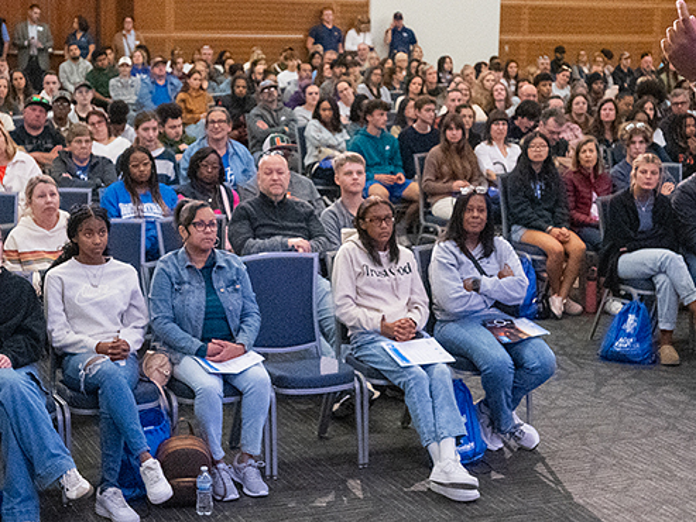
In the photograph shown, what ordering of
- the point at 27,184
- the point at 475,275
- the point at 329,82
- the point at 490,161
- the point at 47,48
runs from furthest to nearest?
1. the point at 47,48
2. the point at 329,82
3. the point at 490,161
4. the point at 27,184
5. the point at 475,275

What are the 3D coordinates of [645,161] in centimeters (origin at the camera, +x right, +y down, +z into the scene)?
(178, -60, 755)

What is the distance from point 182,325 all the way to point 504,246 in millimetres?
1603

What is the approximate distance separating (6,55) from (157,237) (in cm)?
1237

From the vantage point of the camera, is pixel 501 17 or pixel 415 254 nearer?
pixel 415 254

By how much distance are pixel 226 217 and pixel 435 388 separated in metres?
2.11

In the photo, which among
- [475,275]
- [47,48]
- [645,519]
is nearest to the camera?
[645,519]

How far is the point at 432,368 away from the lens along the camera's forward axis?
17.7ft

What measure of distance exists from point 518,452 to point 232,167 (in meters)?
3.87

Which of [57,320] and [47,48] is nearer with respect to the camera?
[57,320]

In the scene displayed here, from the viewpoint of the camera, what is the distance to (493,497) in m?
5.12

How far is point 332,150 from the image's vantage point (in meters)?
11.0

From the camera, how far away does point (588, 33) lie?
21.2 meters

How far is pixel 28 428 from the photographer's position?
472cm

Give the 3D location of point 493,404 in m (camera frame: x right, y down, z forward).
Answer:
(0.65, 0.64, 5.63)

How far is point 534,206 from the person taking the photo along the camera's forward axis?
8.47 m

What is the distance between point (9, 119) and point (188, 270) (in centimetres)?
479

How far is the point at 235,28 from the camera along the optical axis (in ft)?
61.8

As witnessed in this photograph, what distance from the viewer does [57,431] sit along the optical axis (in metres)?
5.05

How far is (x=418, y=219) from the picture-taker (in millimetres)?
9497

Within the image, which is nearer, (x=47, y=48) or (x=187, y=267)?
(x=187, y=267)

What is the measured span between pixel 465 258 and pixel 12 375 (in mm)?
2168

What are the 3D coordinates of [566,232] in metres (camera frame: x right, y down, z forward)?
(1.45, -0.19, 8.37)
